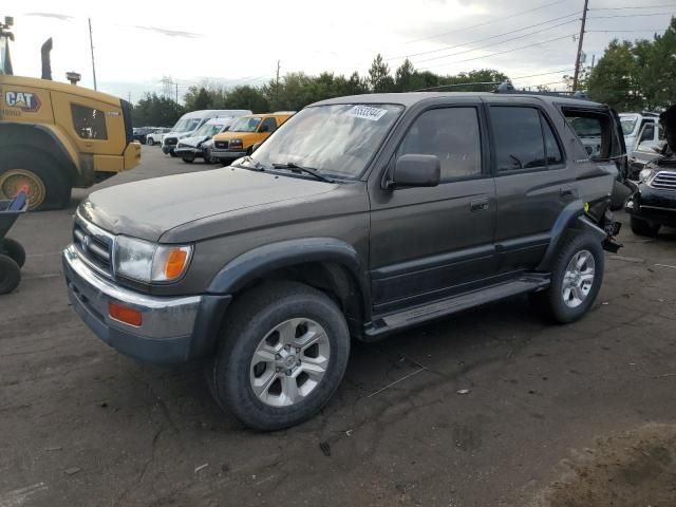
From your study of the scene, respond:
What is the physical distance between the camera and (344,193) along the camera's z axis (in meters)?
3.29

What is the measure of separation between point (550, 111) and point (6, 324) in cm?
484

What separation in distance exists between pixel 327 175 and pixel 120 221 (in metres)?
1.28

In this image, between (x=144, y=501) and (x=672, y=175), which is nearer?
(x=144, y=501)

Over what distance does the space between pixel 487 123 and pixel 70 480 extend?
348 centimetres

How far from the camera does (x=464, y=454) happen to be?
9.73ft

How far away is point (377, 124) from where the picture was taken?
3.70 m

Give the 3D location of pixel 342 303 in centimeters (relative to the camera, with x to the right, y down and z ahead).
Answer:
(3, 31, 344)

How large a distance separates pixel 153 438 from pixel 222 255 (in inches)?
44.6

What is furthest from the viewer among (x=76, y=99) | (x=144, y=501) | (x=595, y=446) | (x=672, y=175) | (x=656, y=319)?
(x=76, y=99)

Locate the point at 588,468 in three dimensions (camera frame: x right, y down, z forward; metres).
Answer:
(1.30, 1.12, 2.86)

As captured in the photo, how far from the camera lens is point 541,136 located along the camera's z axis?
4.50 m

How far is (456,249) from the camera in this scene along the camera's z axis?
386cm

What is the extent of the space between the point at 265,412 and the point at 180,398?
72 cm

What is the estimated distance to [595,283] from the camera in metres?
4.92

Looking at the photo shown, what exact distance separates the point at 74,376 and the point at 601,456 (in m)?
3.28

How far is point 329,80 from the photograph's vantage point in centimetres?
6406

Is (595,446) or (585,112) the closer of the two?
(595,446)

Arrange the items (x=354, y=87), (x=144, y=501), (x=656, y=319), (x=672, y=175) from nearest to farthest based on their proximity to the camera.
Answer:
(x=144, y=501) < (x=656, y=319) < (x=672, y=175) < (x=354, y=87)

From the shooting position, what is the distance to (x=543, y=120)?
179 inches

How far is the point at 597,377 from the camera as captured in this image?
3.89 metres

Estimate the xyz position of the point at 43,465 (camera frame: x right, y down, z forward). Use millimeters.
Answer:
(-1492, 1074, 2791)

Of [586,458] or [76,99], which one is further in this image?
[76,99]
